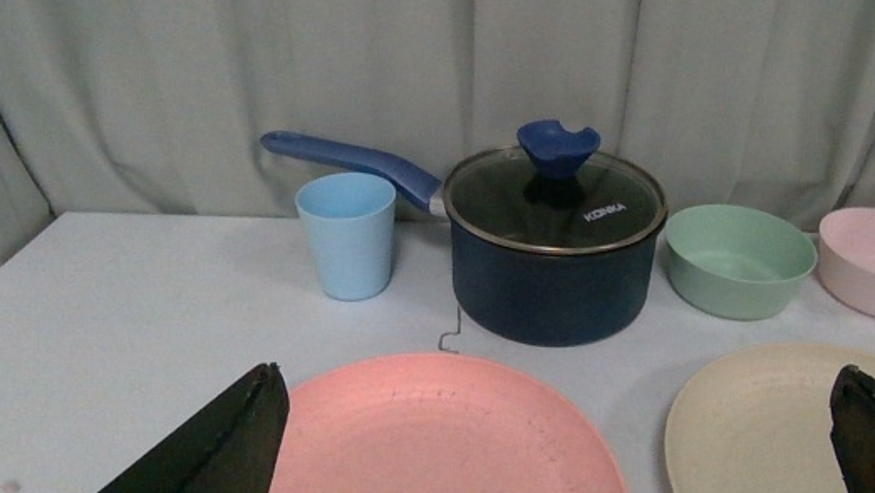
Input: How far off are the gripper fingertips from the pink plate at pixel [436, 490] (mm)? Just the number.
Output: 314
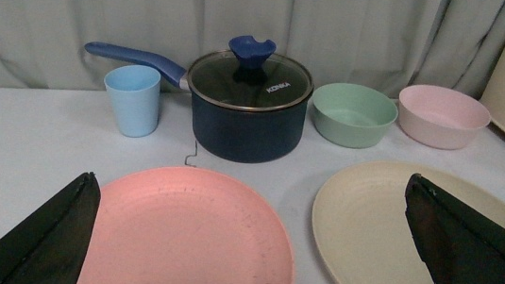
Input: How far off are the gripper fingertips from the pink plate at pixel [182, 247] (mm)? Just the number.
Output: 312
